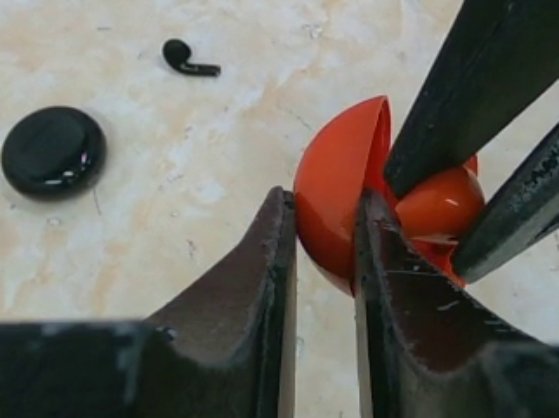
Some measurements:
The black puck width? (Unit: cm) I'd put it at 4.8 cm.
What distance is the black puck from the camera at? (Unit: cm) Looks like 32.0 cm.
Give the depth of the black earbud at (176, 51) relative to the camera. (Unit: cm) Roughly 35.9 cm from the viewpoint.
